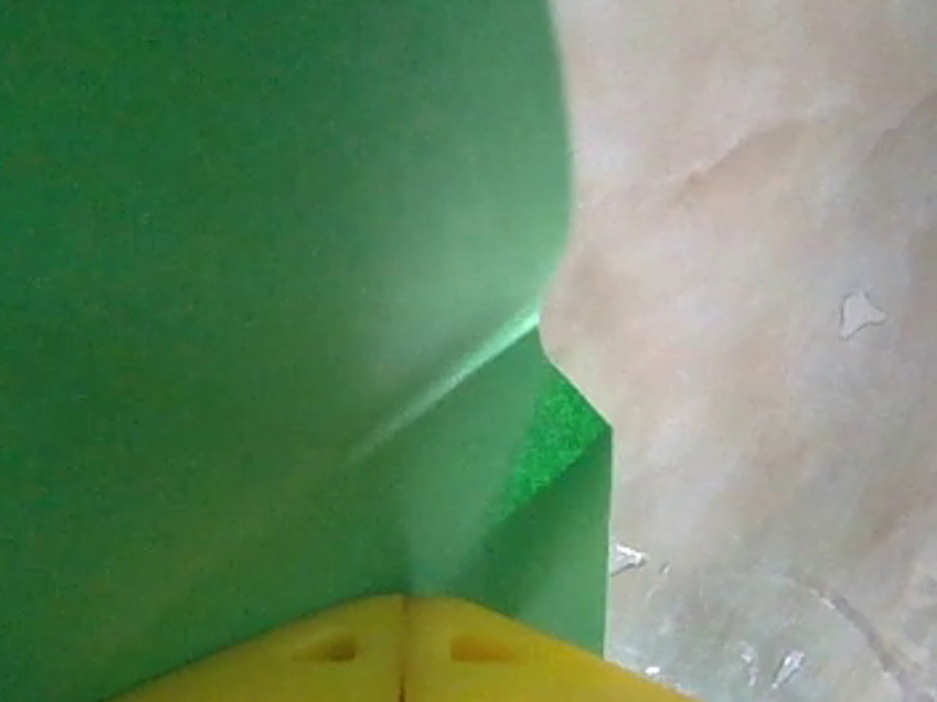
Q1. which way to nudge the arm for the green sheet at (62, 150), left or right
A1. I'm going with left.

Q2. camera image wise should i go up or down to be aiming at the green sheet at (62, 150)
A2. Up, in the image.

